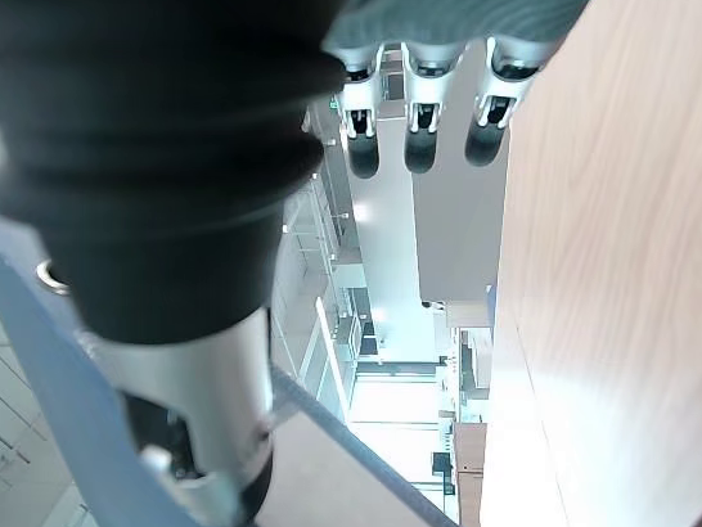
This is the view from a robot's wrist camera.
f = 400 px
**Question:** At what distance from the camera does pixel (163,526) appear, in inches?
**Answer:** Approximately 6.4 in.

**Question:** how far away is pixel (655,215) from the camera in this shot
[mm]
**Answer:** Approximately 239 mm.

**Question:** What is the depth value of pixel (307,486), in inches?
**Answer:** Around 5.8 in.

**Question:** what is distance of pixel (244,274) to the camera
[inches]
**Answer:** Depth: 2.8 in.

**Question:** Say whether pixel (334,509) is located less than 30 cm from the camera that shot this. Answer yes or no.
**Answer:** Yes

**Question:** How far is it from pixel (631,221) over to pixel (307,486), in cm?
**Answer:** Roughly 25.3 cm.

